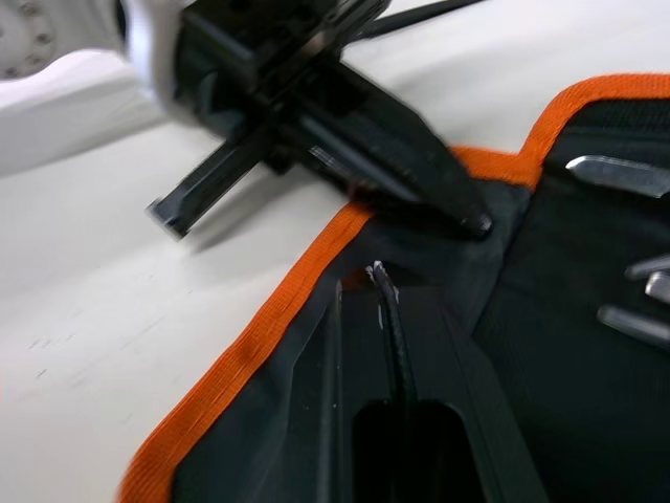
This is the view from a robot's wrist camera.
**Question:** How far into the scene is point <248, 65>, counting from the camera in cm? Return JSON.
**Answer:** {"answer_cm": 10.4}

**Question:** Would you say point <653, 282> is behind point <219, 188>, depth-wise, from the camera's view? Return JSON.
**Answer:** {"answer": false}

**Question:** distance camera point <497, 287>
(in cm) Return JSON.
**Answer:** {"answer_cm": 11.5}

